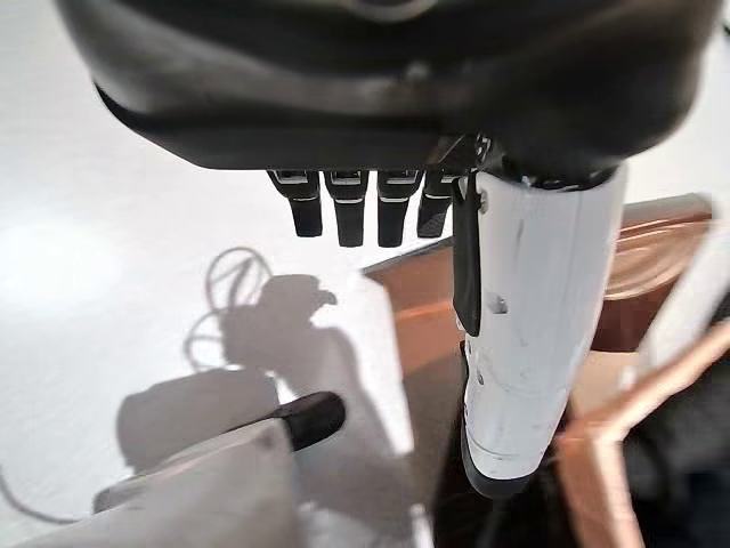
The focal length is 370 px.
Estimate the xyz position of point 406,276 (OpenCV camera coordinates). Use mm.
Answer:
(55, 13, 626)

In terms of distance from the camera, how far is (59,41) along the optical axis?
57.4 centimetres

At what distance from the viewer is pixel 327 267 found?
0.60 metres

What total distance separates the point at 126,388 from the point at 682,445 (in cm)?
57.0

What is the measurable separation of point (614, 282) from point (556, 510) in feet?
1.17

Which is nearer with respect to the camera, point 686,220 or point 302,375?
point 686,220

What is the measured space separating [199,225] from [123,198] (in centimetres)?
10.9

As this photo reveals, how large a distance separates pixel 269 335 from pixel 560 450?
41.0cm

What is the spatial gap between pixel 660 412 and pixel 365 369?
0.40 meters

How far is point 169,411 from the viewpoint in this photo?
1.598 feet

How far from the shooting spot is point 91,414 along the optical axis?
465 millimetres

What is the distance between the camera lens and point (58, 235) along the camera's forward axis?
506 mm

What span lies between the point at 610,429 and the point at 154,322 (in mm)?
529

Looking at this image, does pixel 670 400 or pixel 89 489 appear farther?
pixel 89 489

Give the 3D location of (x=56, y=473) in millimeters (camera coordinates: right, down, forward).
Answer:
(-381, 245, 442)

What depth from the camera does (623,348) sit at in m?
0.59

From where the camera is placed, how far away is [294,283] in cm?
57.5

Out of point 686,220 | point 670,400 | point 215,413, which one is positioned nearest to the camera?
point 670,400

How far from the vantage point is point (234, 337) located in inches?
20.92

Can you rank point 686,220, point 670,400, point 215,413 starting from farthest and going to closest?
point 215,413 > point 686,220 > point 670,400

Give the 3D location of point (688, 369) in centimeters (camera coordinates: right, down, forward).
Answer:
(21.2, 6.8, 24.9)

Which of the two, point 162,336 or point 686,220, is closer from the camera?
point 686,220

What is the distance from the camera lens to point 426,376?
59.3 cm
